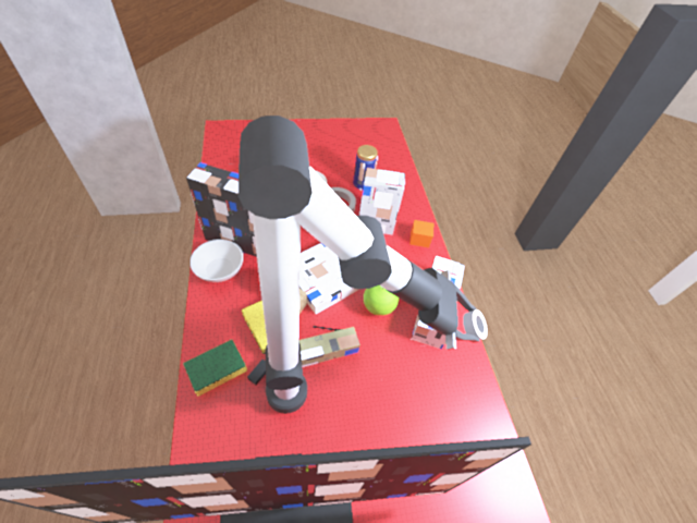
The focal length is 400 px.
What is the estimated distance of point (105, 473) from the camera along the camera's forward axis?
0.35 m

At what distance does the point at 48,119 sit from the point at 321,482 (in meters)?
2.05

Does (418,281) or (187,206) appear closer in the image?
(418,281)

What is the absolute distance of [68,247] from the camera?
211.2cm

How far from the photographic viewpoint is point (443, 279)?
601 millimetres

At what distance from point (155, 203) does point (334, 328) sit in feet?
5.81

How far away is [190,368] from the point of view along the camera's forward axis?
0.79 meters

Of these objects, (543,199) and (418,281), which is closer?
(418,281)

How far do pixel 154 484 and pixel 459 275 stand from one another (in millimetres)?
732

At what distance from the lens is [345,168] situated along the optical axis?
48.96 inches

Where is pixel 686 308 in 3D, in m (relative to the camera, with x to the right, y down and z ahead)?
(1.842, 0.258, 2.196)

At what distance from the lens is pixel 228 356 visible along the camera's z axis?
81.5 cm

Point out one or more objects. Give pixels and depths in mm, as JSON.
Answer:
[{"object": "box", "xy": [329, 347], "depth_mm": 836}, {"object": "block", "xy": [422, 233], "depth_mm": 1040}]

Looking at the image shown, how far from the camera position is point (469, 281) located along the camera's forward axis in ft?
7.18

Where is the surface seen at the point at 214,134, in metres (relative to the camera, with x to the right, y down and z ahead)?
(-0.431, -0.407, 1.292)

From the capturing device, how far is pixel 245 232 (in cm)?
94.4

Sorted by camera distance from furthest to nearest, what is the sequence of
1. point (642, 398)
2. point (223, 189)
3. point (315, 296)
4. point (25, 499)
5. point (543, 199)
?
point (543, 199), point (642, 398), point (315, 296), point (223, 189), point (25, 499)

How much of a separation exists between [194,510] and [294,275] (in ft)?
1.18
